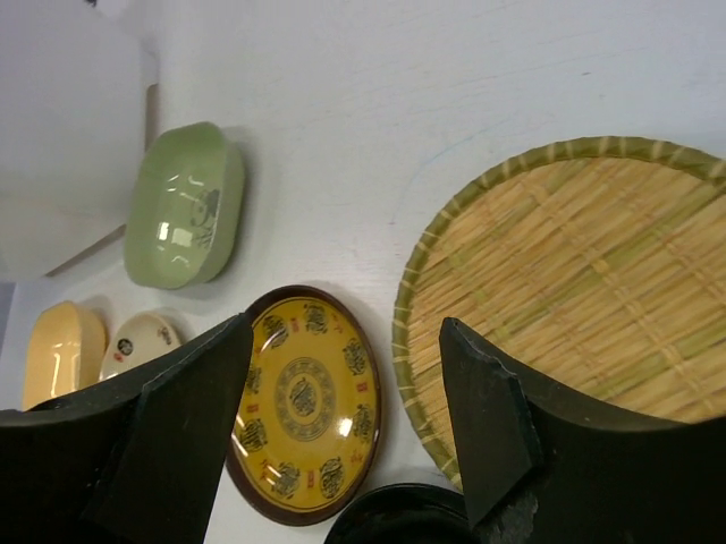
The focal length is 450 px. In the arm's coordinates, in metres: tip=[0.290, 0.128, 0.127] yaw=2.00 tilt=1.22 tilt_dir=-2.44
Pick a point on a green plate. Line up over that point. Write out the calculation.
Green plate: at (187, 192)
Going straight down, the gripper lands at: (476, 350)
Gap right in the picture: about -0.275 m
Gap up in the picture: about 0.161 m
Picture right, in the arm's axes = (cos(yaw), sin(yaw)) = (cos(2.00), sin(2.00)) = (-0.416, 0.909)
Picture up, in the arm's axes = (-sin(yaw), cos(yaw)) = (-0.909, -0.416)
Move = gap right * picture right + gap up * picture up = -0.275 * (-0.416, 0.909) + 0.161 * (-0.909, -0.416) = (-0.032, -0.317) m
New position = tip + move = (0.290, 0.128) + (-0.032, -0.317) = (0.258, -0.189) m
Length of the move = sqrt((-0.032)^2 + (-0.317)^2) = 0.319 m
Already lined up (within 0.02 m)? 0.319 >= 0.02, so no
